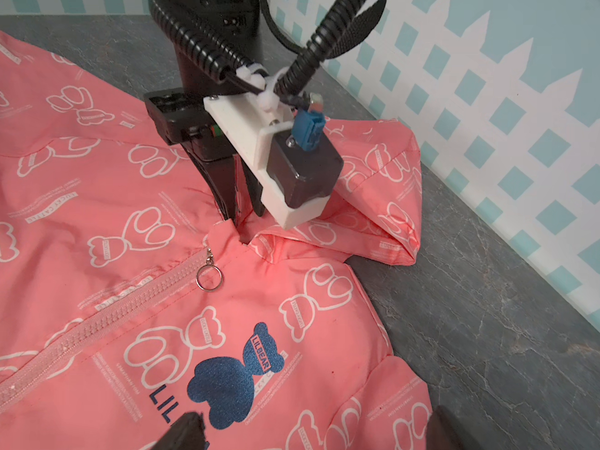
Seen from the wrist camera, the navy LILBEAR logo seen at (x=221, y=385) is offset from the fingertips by 0.064m left.
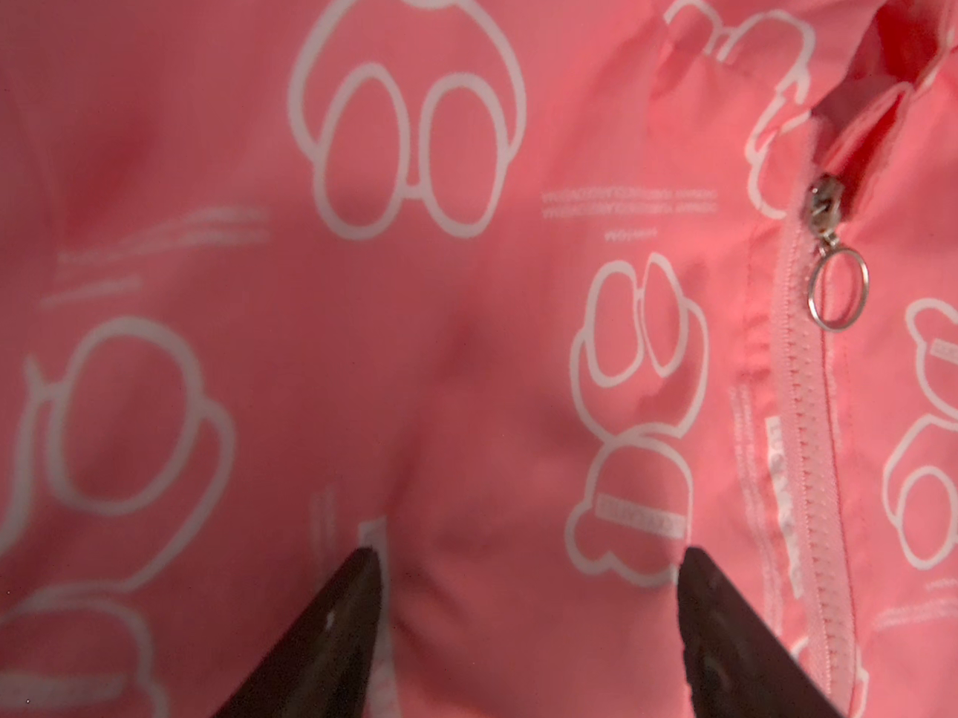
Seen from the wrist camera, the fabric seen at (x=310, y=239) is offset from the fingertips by 0.037m left.
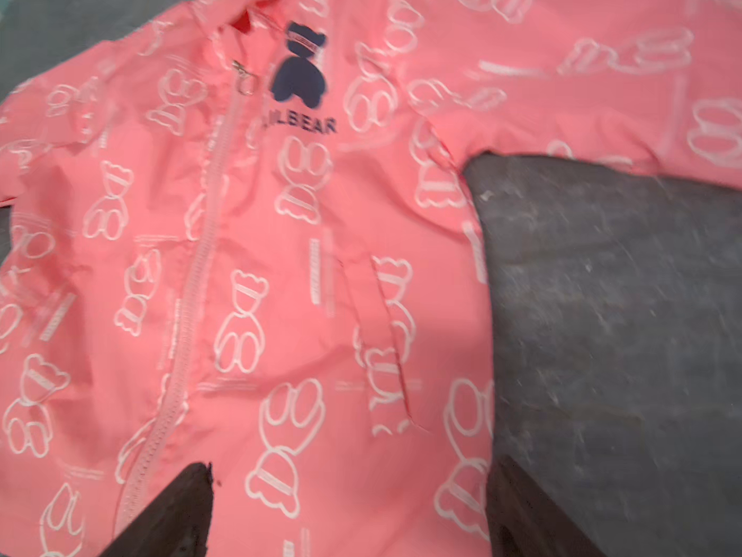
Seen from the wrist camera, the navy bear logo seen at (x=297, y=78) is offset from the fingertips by 0.041m left.
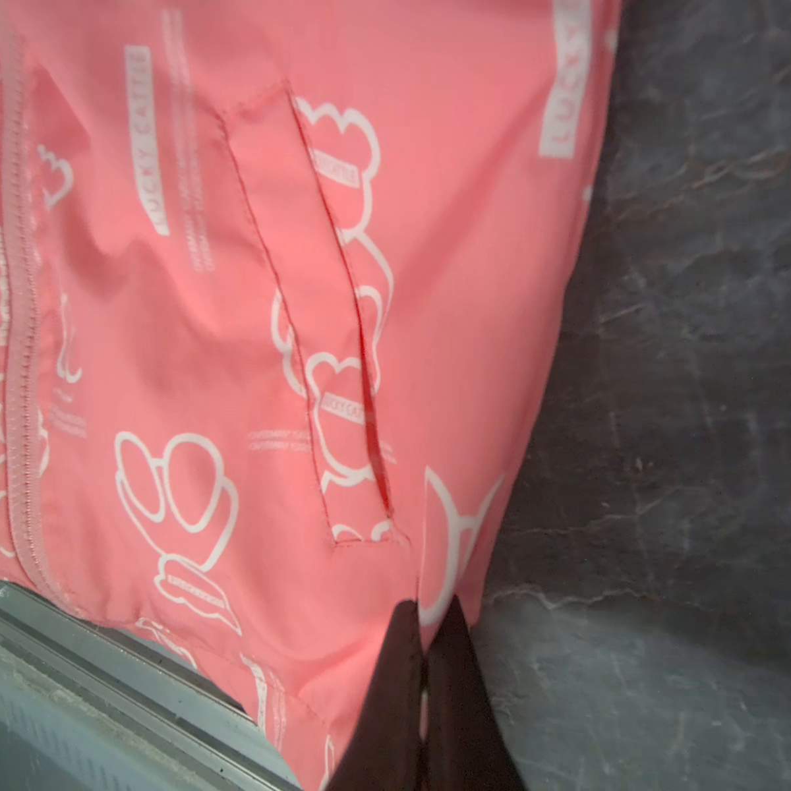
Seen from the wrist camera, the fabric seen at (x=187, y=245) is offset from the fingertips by 0.062m left.
